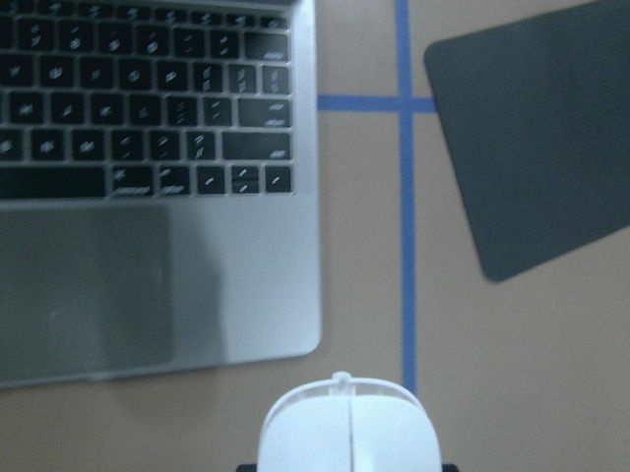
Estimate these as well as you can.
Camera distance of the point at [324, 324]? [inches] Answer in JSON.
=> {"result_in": 11.2}
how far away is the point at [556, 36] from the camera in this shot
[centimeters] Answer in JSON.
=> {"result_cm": 32.3}
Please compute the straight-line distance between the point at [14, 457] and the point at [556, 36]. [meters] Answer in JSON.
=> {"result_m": 0.429}
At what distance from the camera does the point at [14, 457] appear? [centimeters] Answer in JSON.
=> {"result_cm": 24.1}
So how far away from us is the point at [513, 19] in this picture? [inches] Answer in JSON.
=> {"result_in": 12.4}
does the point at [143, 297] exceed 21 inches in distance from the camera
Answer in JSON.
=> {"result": false}
